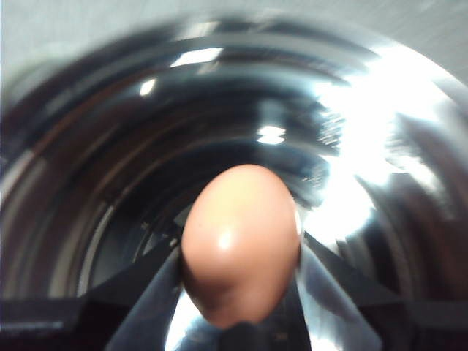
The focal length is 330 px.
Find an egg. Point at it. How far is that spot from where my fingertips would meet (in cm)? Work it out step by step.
Where the fingertips would meet: at (239, 238), depth ≈ 13.4 cm
Egg: at (241, 239), depth ≈ 9.9 cm
Ahead = object depth - fingertip depth = 9.9 - 13.4 = -3.5 cm
Right of the fingertips ≈ 0.1 cm
Down from the fingertips ≈ -0.6 cm
Total distance = √(ahead² + right² + down²) = √((-3.5)² + 0.1² + (-0.6)²) = 3.6 cm
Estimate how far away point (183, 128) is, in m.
0.213
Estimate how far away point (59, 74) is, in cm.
17.1
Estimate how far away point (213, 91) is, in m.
0.190
